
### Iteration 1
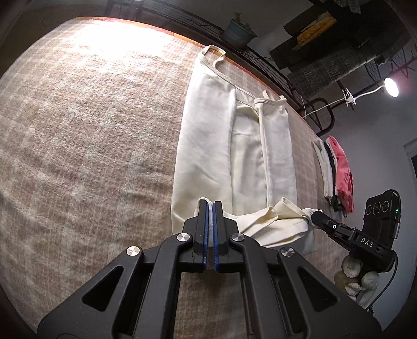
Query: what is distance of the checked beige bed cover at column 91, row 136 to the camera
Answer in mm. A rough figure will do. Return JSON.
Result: {"value_mm": 131}
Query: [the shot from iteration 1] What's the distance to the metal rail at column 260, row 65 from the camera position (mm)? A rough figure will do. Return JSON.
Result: {"value_mm": 723}
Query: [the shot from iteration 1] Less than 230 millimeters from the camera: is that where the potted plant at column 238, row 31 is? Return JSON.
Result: {"value": false}

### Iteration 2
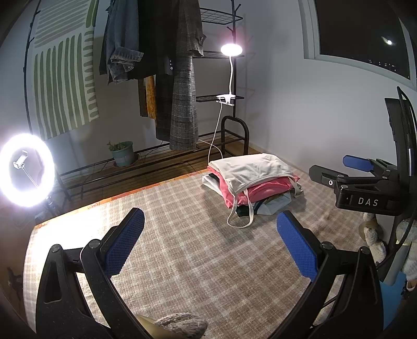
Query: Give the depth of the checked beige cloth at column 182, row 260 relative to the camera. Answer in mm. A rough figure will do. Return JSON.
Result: {"value_mm": 306}
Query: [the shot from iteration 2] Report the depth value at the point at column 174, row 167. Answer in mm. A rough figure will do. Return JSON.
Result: {"value_mm": 1271}
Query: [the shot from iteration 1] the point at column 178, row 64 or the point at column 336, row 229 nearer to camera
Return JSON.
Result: {"value": "point at column 336, row 229"}
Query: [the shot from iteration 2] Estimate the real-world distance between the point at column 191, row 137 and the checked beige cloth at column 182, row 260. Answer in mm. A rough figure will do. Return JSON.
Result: {"value_mm": 592}
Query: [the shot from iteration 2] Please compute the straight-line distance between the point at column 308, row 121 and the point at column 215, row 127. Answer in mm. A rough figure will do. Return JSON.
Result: {"value_mm": 1036}
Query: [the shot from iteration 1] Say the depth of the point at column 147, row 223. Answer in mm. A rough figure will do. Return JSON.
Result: {"value_mm": 133}
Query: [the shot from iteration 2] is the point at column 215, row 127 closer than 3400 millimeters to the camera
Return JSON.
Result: {"value": true}
